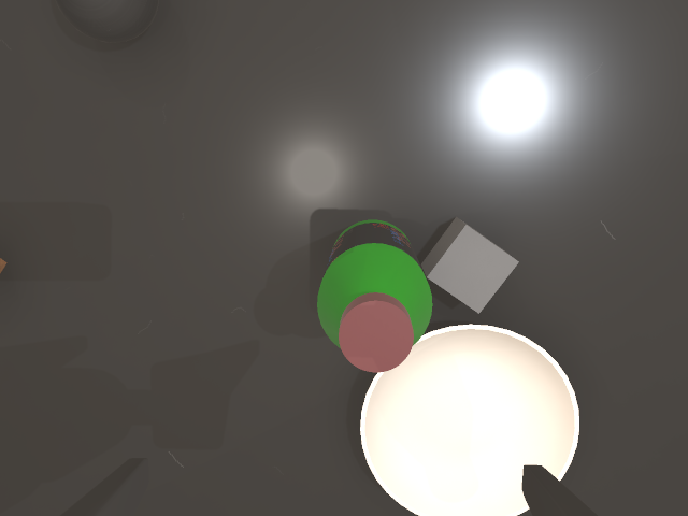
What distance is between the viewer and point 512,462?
1.316 ft

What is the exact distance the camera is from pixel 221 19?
363 millimetres

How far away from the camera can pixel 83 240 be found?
393 millimetres

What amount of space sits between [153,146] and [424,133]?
0.570ft

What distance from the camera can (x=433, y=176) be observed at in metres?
0.38

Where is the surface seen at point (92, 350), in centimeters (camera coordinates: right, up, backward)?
(-17.4, -6.4, -40.8)

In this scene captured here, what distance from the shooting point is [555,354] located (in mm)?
395

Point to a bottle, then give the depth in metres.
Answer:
(373, 296), 0.239 metres

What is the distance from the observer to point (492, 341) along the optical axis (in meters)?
0.38

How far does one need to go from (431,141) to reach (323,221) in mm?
86

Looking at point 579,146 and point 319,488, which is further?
point 319,488

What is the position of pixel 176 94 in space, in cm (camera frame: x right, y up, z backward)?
(-10.6, 10.4, -37.3)

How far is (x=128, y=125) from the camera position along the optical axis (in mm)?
378

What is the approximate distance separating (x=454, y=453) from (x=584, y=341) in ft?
0.38

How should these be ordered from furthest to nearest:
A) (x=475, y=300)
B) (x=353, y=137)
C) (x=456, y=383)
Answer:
(x=456, y=383)
(x=353, y=137)
(x=475, y=300)

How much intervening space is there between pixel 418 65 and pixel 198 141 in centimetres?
14.7

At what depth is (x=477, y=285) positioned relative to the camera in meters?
0.35

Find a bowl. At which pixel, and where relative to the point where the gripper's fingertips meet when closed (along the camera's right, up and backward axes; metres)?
(469,421), offset (0.087, -0.066, -0.277)

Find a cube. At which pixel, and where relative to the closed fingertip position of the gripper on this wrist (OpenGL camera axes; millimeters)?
[468,264], offset (75, 42, -221)

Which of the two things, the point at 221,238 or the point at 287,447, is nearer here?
the point at 221,238
